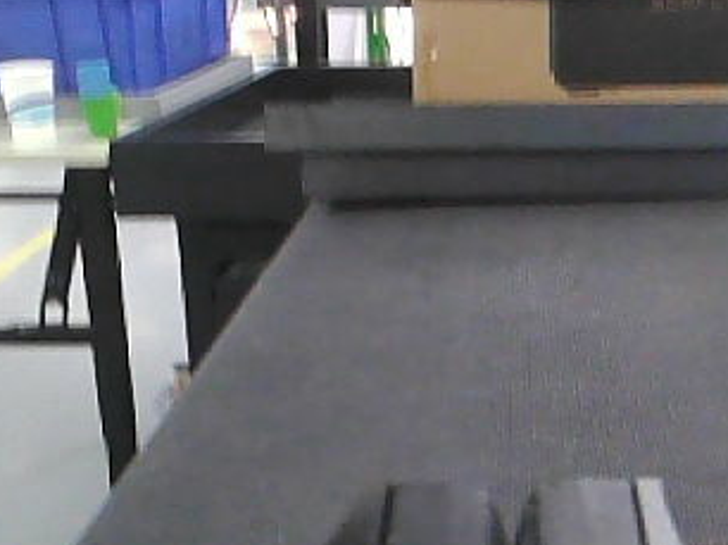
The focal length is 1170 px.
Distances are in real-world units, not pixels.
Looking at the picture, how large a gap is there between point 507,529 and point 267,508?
0.10 m

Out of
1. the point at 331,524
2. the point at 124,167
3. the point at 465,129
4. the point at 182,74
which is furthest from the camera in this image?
the point at 182,74

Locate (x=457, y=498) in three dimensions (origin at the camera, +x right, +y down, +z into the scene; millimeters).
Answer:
(8, 20, 104)

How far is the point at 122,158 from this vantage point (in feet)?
4.41

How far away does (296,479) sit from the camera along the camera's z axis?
0.53 m

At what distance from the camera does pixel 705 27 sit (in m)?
0.89

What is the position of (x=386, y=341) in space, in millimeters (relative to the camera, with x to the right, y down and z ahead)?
(13, 39, 670)

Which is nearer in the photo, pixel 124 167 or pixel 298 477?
pixel 298 477

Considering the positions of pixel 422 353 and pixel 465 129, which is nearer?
pixel 422 353

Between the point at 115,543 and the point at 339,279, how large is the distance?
0.32 meters

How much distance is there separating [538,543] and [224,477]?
0.45 meters

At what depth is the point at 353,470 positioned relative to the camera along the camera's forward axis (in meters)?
0.53

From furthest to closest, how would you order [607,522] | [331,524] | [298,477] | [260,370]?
[260,370], [298,477], [331,524], [607,522]

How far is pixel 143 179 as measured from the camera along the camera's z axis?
1.34 meters

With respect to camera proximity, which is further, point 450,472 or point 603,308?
point 603,308

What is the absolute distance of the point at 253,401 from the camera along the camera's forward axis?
0.61 meters

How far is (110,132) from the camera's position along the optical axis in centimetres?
139.9

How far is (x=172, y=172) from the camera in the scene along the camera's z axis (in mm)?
1337

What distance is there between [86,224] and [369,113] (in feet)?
1.86

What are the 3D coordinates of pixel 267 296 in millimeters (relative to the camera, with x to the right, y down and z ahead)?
(-61, 15, 765)

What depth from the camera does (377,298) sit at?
2.422 feet

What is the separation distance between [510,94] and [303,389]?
0.40m
